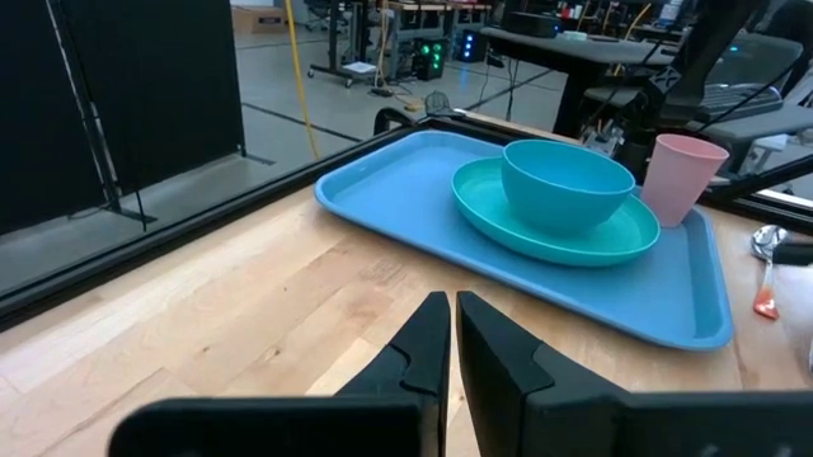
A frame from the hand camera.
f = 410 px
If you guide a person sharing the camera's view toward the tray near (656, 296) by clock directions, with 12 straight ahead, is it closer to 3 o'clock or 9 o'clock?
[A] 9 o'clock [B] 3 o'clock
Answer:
[B]
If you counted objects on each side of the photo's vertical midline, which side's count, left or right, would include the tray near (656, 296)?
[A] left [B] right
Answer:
[B]
